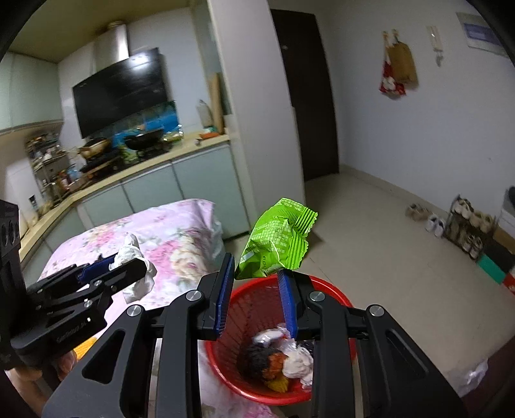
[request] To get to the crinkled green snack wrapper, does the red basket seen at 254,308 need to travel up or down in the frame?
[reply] up
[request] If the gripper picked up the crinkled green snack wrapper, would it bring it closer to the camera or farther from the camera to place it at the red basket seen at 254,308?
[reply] farther
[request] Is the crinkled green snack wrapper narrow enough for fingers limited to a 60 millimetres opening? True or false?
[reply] true
